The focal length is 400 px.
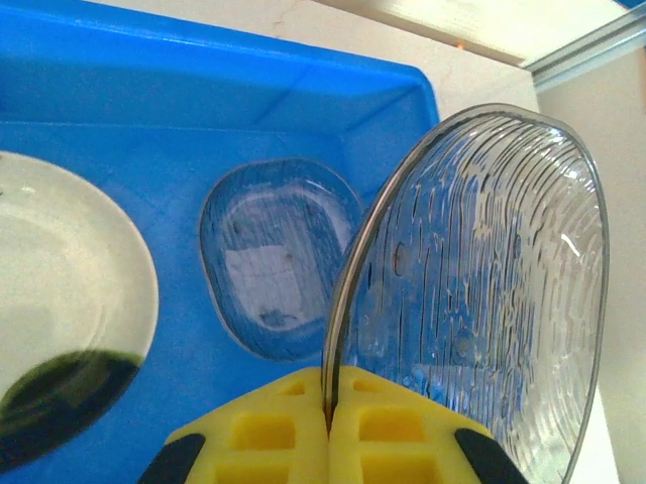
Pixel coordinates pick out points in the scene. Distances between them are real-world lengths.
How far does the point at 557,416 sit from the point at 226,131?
0.861 feet

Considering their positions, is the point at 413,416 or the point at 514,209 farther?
the point at 514,209

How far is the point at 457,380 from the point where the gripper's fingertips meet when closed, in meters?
0.078

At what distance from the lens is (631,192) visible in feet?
1.860

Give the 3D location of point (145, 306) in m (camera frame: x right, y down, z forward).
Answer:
(-0.101, 0.037, 0.225)

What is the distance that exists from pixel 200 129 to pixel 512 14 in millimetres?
423

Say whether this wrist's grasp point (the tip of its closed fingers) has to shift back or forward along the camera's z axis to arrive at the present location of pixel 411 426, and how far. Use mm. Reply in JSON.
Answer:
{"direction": "back", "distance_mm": 24}

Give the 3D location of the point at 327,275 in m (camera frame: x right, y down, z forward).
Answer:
(0.003, 0.027, 0.309)

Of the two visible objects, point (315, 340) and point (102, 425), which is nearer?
point (102, 425)

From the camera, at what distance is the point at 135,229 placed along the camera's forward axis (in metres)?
0.226

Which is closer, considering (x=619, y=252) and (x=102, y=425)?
(x=102, y=425)

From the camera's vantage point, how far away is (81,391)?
0.664ft

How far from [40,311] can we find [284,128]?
0.660ft

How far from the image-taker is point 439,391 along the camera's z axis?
0.478ft

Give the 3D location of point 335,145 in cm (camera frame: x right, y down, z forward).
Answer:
(1.1, -8.4, 34.8)

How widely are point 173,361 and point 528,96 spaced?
60.8 cm

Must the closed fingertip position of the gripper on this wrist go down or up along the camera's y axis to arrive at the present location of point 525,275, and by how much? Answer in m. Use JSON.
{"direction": "up", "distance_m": 0.020}

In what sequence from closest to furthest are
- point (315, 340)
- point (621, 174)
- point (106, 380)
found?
point (106, 380), point (315, 340), point (621, 174)

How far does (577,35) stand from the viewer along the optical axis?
56.4cm

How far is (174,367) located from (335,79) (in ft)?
0.678

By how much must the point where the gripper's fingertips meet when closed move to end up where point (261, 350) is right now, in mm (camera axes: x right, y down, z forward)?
(-42, 37, 168)

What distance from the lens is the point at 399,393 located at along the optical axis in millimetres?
77

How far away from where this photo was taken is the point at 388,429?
0.237 ft

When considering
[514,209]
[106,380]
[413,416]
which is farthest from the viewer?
[106,380]

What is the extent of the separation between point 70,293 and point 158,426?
0.093m

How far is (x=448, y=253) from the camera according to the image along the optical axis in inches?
5.73

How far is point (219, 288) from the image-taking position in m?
0.250
